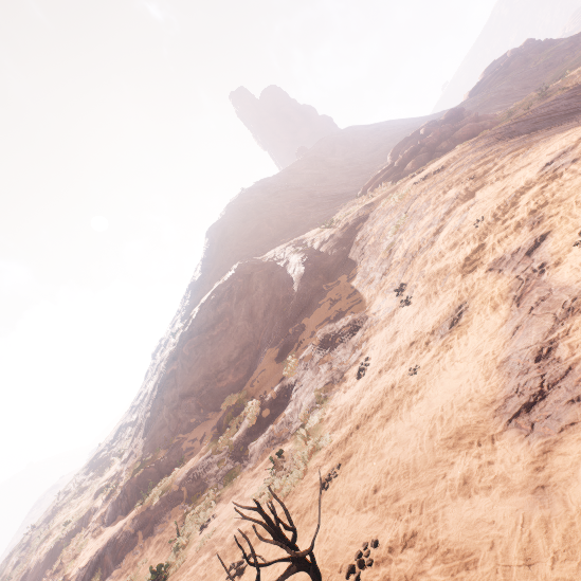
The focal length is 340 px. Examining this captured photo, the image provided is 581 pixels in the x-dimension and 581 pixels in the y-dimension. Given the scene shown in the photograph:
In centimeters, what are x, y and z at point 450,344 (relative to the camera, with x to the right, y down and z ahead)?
(367, 123, 781)

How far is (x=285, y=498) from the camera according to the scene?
913cm

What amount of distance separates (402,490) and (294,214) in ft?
107

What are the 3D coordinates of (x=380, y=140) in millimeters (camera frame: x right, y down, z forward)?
(17727, -29662, 66316)

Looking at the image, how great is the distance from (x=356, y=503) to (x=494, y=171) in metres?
11.8

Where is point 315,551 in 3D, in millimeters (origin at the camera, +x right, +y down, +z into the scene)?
(448, 4608, 6062)

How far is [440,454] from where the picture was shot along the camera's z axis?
5.51 m

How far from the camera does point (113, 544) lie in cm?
1678

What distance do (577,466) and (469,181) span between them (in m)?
11.9

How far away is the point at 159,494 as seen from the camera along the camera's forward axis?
1679 centimetres

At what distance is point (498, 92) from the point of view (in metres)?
44.7

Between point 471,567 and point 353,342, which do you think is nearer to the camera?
point 471,567

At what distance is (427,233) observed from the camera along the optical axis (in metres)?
13.2

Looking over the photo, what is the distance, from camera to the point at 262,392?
16.1m

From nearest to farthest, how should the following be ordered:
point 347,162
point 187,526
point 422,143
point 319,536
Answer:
point 319,536 < point 187,526 < point 422,143 < point 347,162

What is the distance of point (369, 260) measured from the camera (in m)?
16.6

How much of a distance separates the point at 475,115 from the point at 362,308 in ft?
85.4

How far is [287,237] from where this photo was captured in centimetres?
3301

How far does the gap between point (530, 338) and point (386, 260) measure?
9567 millimetres

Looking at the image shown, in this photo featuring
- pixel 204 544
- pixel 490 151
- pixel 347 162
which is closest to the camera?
pixel 204 544

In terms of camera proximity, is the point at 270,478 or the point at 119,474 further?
the point at 119,474

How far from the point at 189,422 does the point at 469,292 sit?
18665 millimetres

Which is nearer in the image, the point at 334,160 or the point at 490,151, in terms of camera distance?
the point at 490,151
